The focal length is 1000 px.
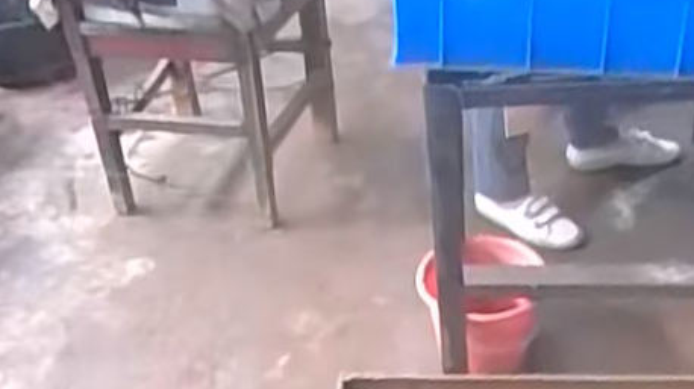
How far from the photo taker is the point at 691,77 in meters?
1.132

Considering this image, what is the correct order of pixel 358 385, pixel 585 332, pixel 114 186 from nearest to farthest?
pixel 358 385, pixel 585 332, pixel 114 186

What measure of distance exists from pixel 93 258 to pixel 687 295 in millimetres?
1235

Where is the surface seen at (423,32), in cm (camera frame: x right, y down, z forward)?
(9.1, -19.4, 118.6)

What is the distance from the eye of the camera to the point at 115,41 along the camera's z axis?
203.2cm

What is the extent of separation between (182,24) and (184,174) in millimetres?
809

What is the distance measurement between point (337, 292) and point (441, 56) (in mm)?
825

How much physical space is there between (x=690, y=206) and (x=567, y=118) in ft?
1.058

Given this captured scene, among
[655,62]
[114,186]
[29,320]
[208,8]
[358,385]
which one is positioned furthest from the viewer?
[114,186]

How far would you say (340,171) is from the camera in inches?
95.79

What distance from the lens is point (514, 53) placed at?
1.187m

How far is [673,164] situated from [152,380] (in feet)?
3.999

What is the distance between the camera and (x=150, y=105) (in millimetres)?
2359

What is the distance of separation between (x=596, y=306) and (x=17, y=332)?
3.625 feet

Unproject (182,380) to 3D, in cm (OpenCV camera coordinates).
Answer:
(-28.7, 32.7, 180.7)

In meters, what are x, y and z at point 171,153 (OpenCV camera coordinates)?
(-0.444, -0.105, 2.603)

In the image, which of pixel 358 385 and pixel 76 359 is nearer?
pixel 358 385

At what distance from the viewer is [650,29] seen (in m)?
1.115

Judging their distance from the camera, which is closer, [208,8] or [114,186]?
[208,8]

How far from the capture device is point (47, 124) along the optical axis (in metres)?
2.769

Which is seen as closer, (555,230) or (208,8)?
(208,8)

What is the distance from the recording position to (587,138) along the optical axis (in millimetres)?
2168

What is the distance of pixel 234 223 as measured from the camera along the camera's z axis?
7.284 ft
